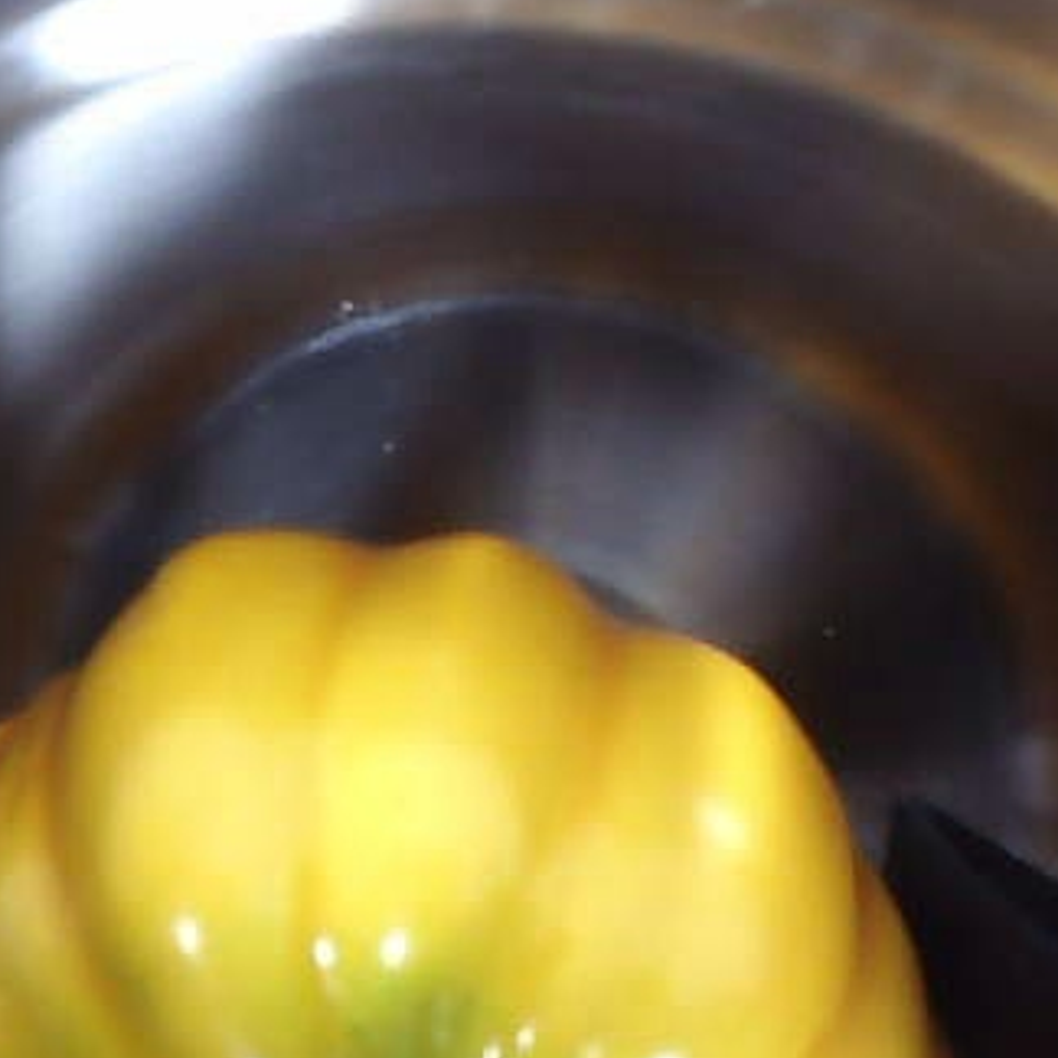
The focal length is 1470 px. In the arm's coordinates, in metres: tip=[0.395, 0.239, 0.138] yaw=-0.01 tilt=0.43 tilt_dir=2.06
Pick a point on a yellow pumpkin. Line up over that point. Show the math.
Yellow pumpkin: at (409, 938)
Where the gripper would land: (416, 858)
Offset right in the image ≈ 0.007 m
Offset up in the image ≈ 0.005 m (measured parallel to the ground, though from here the point appears below the landing spot)
Image right, in the arm's axes = (cos(yaw), sin(yaw)) = (cos(-0.01), sin(-0.01)) = (1.000, -0.010)
Image up, in the arm's axes = (-sin(yaw), cos(yaw)) = (0.010, 1.000)
Move = offset right · image right + offset up · image up = 0.007 · (1.000, -0.010) + 0.005 · (0.010, 1.000) = (0.007, 0.005) m
Goal = tip + move = (0.395, 0.239) + (0.007, 0.005) = (0.402, 0.244) m
Length of the move = √(0.007² + 0.005²) = 0.009 m
Lined up before moving (within 0.02 m)? 0.009 < 0.02, so yes
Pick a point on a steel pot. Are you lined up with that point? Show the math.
Steel pot: at (409, 86)
Where the gripper would land: (416, 858)
Offset right in the image ≈ -0.002 m
Offset up in the image ≈ 0.065 m
Image right, in the arm's axes = (cos(yaw), sin(yaw)) = (cos(-0.01), sin(-0.01)) = (1.000, -0.010)
Image up, in the arm's axes = (-sin(yaw), cos(yaw)) = (0.010, 1.000)
Move = offset right · image right + offset up · image up = -0.002 · (1.000, -0.010) + 0.065 · (0.010, 1.000) = (-0.001, 0.065) m
Goal = tip + move = (0.395, 0.239) + (-0.001, 0.065) = (0.394, 0.304) m
Length of the move = √((-0.001)² + 0.065²) = 0.065 m
Lined up (within 0.02 m)? 0.065 ≥ 0.02, so no
